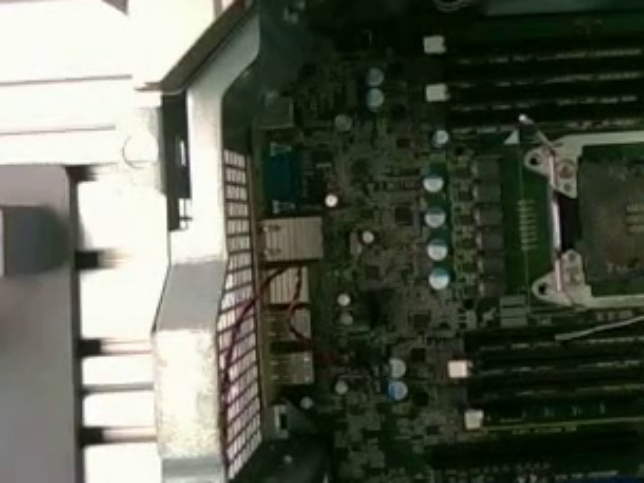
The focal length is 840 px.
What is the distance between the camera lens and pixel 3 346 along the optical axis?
0.401 metres

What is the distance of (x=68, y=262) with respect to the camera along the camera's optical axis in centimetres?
39.7

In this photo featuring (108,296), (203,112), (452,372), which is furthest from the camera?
(108,296)

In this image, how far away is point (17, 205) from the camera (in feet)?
1.233

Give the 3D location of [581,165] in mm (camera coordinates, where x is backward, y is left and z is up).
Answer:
(-346, -111, 32)

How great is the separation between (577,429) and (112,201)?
9.08 inches

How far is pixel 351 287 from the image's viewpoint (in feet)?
1.193

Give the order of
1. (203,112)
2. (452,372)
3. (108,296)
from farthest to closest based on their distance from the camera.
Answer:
(108,296), (452,372), (203,112)

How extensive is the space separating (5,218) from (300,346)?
0.427 feet

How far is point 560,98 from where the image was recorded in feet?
1.143

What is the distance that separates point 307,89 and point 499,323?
131 mm

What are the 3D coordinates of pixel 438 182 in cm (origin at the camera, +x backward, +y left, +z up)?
(-35.1, -4.9, 2.5)

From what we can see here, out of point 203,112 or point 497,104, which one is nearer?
point 203,112

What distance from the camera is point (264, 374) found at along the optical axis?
1.106ft

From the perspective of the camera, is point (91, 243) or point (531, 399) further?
point (91, 243)

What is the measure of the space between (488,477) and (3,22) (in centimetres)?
29.9

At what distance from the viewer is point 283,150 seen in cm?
36.4

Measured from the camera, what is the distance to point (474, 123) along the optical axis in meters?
0.353

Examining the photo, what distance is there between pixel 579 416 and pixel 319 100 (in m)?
0.175

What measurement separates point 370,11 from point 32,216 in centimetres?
17.2

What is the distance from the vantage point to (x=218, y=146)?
0.763 feet

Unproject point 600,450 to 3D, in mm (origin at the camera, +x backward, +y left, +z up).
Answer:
(-351, -120, -90)

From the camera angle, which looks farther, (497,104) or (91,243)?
(91,243)
